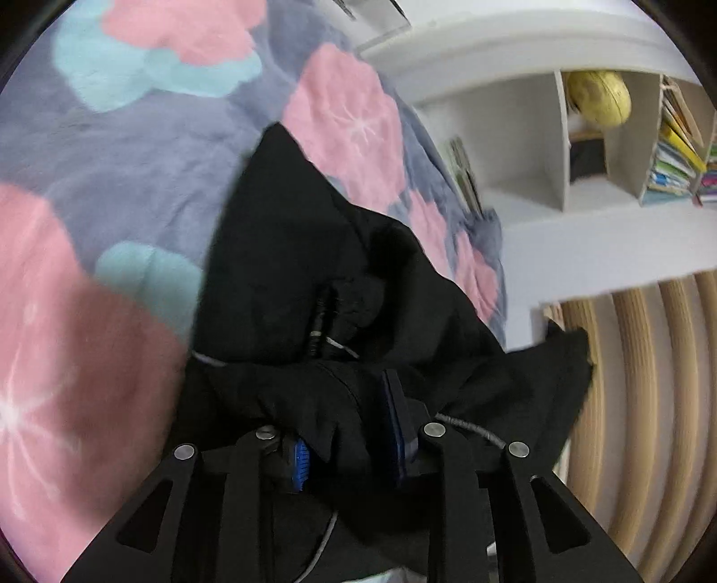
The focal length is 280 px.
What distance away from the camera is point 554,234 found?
0.731m

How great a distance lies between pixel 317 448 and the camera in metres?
0.084

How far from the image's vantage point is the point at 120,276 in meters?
0.102

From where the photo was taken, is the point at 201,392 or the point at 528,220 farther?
the point at 528,220

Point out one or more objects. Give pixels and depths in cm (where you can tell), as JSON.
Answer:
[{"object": "yellow ball", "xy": [601, 99]}, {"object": "large black jacket", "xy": [287, 251], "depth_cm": 16.0}]

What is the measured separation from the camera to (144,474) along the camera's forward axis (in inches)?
3.62

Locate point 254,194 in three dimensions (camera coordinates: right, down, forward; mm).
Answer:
(-57, -65, 145)

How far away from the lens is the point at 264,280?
0.149m

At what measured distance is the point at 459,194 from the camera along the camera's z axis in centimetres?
72.4

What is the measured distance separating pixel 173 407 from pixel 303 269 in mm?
113

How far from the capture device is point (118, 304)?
0.328 feet

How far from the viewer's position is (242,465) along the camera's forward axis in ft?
0.207

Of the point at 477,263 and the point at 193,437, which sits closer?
the point at 193,437

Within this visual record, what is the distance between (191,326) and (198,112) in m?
0.157

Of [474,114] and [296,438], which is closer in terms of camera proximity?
[296,438]

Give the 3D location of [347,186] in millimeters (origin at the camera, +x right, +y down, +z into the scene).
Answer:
(-6, -141, 303)

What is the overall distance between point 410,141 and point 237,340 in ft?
1.660

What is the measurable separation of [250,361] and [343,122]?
320 millimetres
